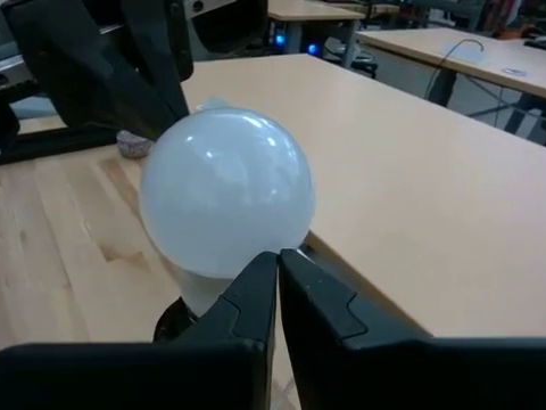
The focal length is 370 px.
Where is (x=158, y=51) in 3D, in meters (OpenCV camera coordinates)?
(-0.047, -0.062, 0.147)

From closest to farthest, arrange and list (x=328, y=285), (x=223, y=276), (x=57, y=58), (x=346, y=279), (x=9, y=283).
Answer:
(x=328, y=285) < (x=223, y=276) < (x=57, y=58) < (x=9, y=283) < (x=346, y=279)

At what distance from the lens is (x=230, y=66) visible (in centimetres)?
118.5

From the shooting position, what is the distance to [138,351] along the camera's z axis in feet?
0.112

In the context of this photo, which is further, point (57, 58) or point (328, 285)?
point (57, 58)

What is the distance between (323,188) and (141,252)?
12.67 inches

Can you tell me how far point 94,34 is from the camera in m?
0.142

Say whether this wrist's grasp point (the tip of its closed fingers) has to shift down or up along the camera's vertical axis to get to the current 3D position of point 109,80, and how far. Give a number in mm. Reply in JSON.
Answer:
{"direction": "up", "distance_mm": 66}

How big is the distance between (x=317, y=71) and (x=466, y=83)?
2.293 feet

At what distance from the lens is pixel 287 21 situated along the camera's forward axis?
87.42 inches

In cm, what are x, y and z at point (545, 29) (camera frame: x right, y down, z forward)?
(141.9, -91.8, 200.8)

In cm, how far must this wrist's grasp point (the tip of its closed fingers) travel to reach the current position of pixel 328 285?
3.0

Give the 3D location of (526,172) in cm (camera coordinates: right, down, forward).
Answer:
(52.3, -6.7, 79.8)

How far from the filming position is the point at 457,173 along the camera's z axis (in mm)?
756

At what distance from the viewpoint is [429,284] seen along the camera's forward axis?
1.616 feet

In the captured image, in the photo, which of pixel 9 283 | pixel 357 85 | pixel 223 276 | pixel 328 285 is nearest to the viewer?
pixel 328 285

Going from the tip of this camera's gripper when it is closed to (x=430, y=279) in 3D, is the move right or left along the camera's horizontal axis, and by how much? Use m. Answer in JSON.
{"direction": "right", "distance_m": 0.202}

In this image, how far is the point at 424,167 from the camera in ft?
2.485

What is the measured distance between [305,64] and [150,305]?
1101 millimetres

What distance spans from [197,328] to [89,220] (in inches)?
20.42

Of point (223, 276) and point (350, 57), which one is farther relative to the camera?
point (350, 57)

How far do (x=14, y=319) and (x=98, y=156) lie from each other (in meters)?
0.361

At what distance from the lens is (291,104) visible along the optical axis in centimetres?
96.4

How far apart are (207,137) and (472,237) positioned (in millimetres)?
581

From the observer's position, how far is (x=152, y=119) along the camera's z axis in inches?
5.53

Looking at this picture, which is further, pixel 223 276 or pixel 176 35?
pixel 176 35

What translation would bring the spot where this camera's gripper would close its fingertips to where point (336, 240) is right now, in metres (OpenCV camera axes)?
(0.086, 0.034, 0.428)
